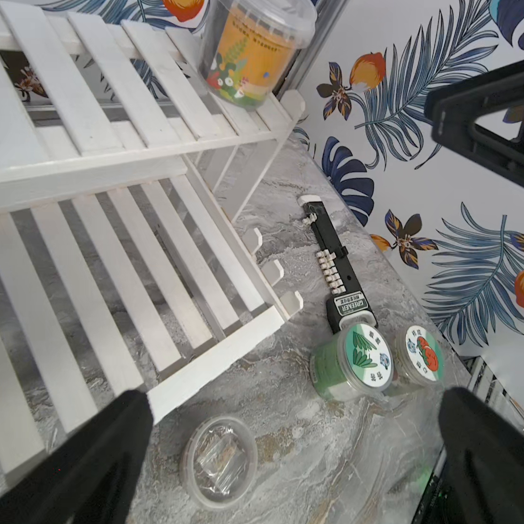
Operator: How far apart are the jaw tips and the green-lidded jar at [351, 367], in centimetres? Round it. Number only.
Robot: 33
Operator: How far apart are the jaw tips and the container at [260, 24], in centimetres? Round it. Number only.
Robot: 18
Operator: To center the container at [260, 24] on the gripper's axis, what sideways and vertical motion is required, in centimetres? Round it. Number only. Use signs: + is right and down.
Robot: (-2, -10)
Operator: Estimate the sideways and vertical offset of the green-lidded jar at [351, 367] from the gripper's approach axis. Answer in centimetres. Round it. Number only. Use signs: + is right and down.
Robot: (7, 24)
